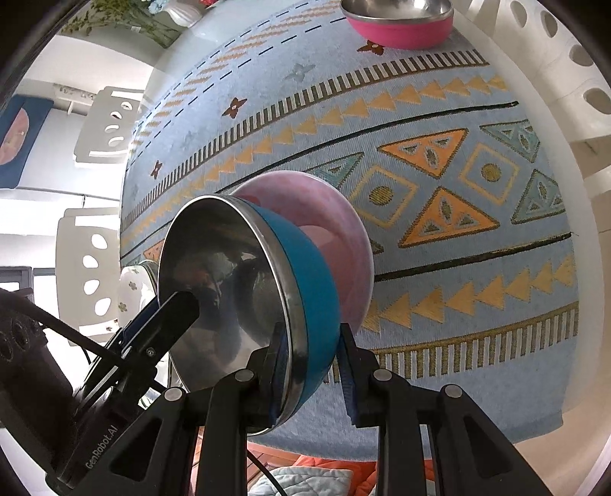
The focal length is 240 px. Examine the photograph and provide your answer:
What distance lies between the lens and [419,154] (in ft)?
0.53

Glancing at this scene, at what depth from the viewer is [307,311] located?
0.09 metres

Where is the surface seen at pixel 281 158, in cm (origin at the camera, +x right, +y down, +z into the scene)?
(-2.7, -11.4, 21.9)

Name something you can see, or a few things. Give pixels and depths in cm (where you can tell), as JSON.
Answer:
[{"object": "patterned blue cloth", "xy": [458, 213], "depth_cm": 15.1}, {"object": "pale pink bowl", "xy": [328, 221]}]

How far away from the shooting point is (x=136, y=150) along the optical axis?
1.325 feet

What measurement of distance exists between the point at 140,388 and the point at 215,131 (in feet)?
1.04

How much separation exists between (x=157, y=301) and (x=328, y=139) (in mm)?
199

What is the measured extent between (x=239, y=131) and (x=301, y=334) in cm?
26.8

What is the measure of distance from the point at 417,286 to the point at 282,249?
122 millimetres

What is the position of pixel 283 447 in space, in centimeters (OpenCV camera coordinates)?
(-2.9, 21.0, 22.1)

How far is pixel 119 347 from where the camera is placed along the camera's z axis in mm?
122

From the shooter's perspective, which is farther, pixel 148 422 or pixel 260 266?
pixel 260 266

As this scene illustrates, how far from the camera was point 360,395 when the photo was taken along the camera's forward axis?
73mm

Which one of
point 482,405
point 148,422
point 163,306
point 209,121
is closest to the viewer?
point 148,422

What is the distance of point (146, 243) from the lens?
34.3 centimetres

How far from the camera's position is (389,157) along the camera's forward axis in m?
0.17

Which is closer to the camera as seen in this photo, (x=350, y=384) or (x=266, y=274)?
(x=350, y=384)

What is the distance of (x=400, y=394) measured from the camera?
0.07 meters
